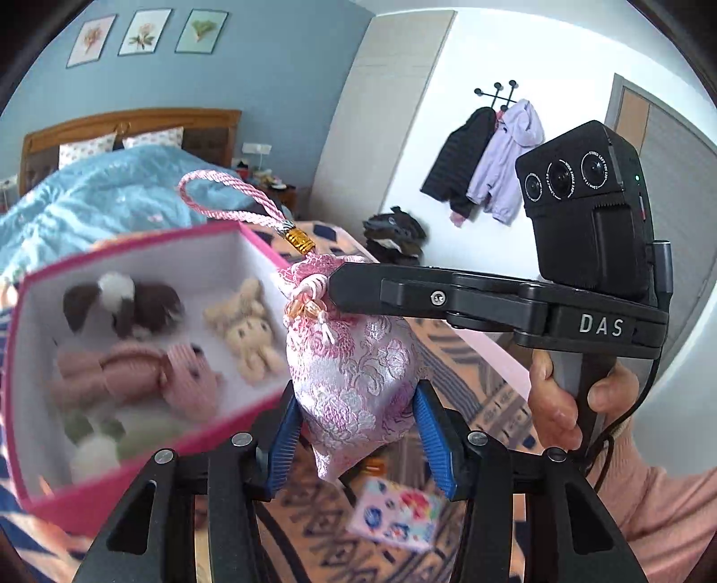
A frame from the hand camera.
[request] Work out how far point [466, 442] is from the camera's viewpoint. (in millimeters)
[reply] 74 millimeters.
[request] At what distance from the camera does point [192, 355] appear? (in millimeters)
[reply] 198 millimeters.
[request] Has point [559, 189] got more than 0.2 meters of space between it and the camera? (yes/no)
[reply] No.
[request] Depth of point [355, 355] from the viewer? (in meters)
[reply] 0.102 meters.
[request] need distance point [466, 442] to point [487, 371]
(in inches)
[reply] 15.2 inches.
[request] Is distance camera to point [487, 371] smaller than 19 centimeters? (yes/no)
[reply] No.
